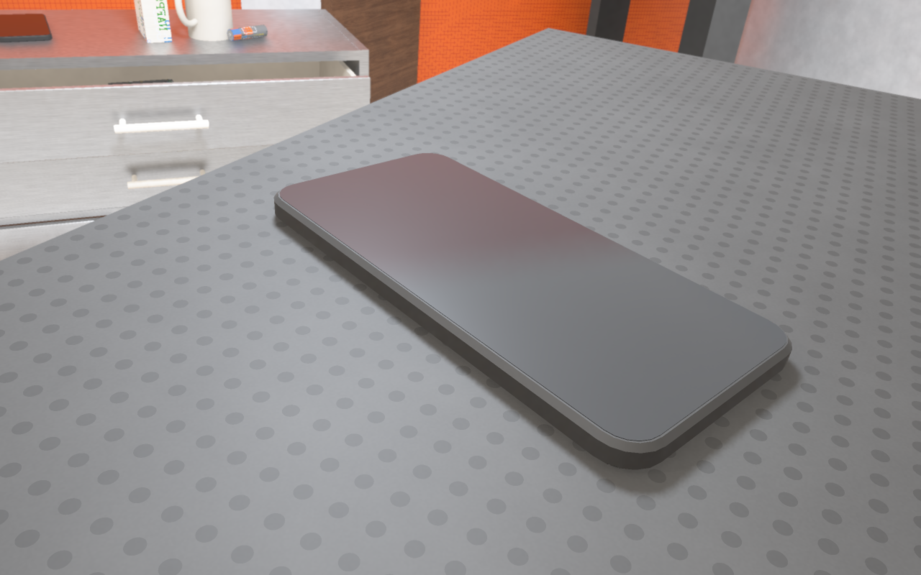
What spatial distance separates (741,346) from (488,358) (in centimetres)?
6.7

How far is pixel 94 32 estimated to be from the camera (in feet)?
3.735

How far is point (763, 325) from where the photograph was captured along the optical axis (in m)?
0.197

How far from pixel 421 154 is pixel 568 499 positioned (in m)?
0.169

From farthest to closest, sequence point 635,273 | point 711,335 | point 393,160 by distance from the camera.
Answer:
point 393,160 → point 635,273 → point 711,335

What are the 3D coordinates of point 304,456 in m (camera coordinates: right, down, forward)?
(-0.033, 0.036, 0.155)

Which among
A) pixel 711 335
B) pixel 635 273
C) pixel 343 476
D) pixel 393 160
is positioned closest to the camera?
pixel 343 476

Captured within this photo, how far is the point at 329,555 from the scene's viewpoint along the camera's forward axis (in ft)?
0.440

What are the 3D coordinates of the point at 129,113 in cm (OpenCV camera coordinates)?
(-46.1, -24.2, 100.4)

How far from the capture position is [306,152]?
0.298 m

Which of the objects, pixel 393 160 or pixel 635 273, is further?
pixel 393 160

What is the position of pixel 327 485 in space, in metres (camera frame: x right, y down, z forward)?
(-0.027, 0.041, 0.148)

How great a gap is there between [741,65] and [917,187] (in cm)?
19.6

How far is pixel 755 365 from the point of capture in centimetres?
18.2

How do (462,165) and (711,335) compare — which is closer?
(711,335)

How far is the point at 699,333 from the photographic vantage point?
7.56 inches

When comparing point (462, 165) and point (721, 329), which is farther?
point (462, 165)

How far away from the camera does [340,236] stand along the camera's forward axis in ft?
0.728

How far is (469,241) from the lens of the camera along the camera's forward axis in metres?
0.225

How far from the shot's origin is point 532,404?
170 millimetres

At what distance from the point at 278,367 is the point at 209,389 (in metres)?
0.017

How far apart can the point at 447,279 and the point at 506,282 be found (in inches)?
0.67

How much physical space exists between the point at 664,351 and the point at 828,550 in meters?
0.058
